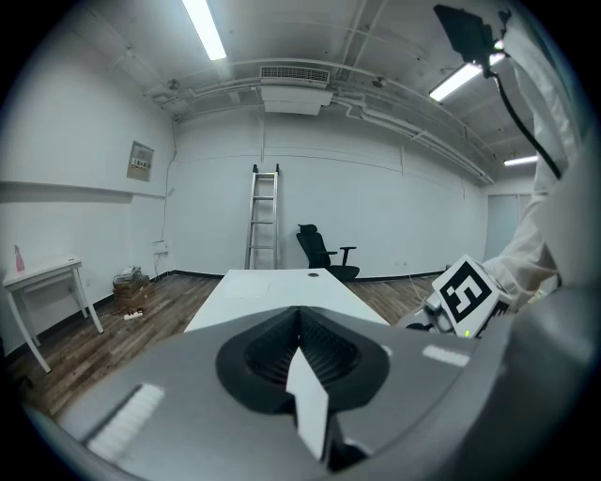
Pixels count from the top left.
Question: The surface at 172,192 is how far from the surface at 237,272, in m? Round it.
Answer: 2.3 metres

Question: The surface at 192,230 is how far from the surface at 350,257, in m? Round it.
Answer: 2.6 metres

Question: The surface at 206,127 is how far from the surface at 240,223, in m? Round it.
Answer: 1.8 metres

